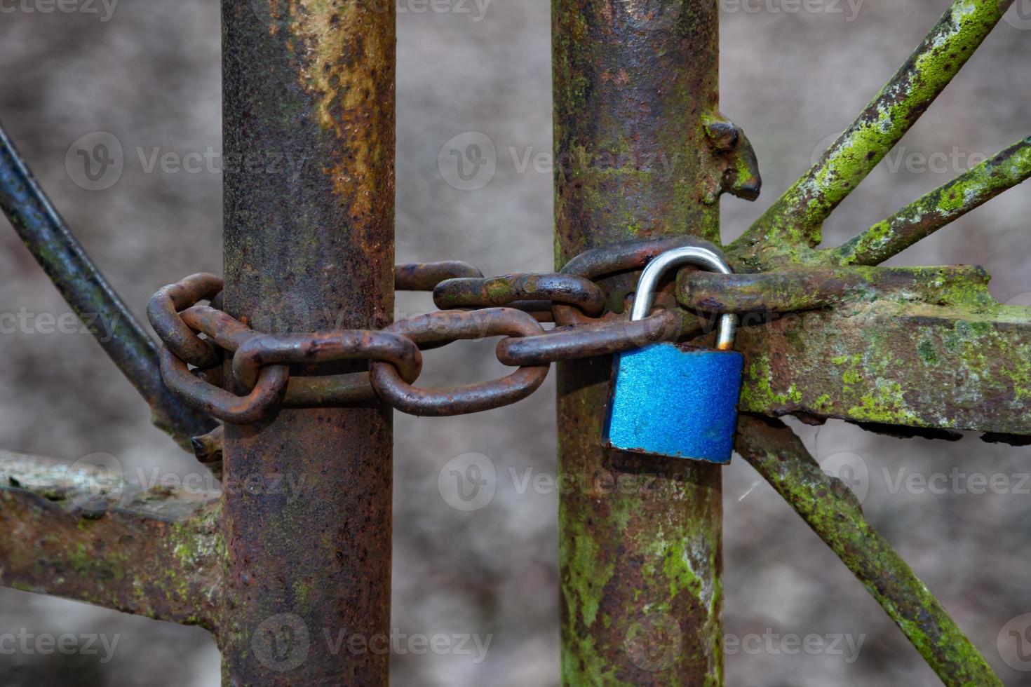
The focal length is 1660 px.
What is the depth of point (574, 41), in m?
0.544
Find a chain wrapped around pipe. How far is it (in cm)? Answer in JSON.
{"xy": [395, 351], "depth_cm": 48.8}
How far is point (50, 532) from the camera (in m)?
0.595
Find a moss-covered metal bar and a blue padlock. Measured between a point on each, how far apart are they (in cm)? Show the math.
Moss-covered metal bar: at (828, 289), depth ≈ 52.9 cm
Blue padlock: at (675, 382), depth ≈ 52.5 cm
Difference across the image ≈ 5.7 cm
Depth difference = 52.9 - 52.5 = 0.4 cm
Total distance = sqrt(difference across the image^2 + depth difference^2) = sqrt(5.7^2 + 0.4^2) = 5.7 cm
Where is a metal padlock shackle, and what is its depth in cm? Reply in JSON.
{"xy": [682, 261], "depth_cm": 52.3}
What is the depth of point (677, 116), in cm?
54.2
